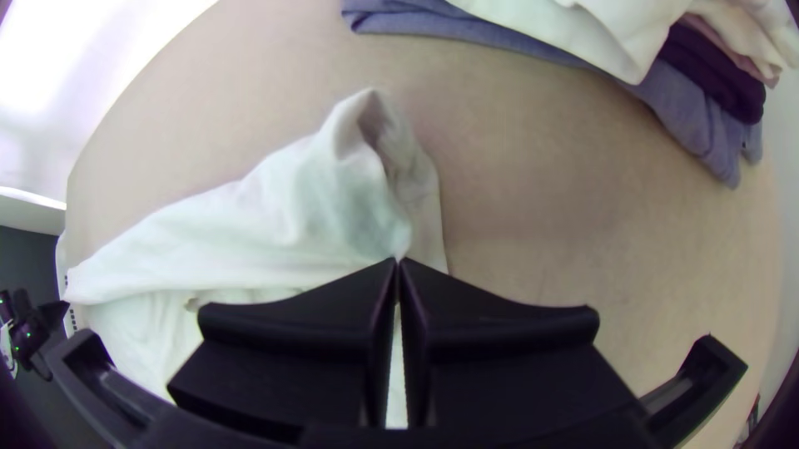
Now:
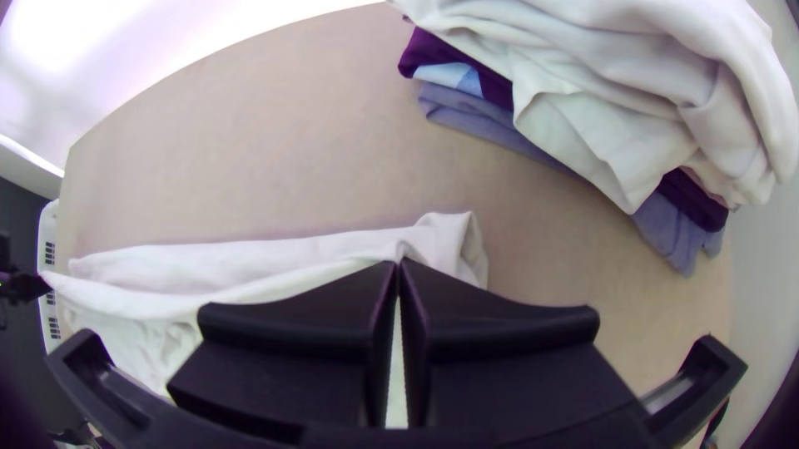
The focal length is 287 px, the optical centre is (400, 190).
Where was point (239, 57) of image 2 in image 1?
[184, 39]
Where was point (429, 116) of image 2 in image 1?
[355, 28]
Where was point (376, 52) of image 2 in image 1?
out of view
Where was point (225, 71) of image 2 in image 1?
[173, 55]
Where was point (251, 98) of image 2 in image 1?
[192, 71]
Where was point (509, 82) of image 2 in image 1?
out of view
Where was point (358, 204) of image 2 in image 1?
[284, 143]
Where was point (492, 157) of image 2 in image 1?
[437, 54]
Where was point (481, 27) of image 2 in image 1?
out of view
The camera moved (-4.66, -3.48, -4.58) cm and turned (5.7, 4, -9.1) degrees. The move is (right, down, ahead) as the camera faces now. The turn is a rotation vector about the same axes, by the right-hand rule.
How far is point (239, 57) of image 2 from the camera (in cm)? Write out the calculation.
Match in image 1: (184, 39)
Lens distortion: too large to triangulate
Estimated depth ≈ 27.0 cm
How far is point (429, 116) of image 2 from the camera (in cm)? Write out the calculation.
Match in image 1: (355, 28)
Lens distortion: too large to triangulate
Estimated depth ≈ 21.5 cm
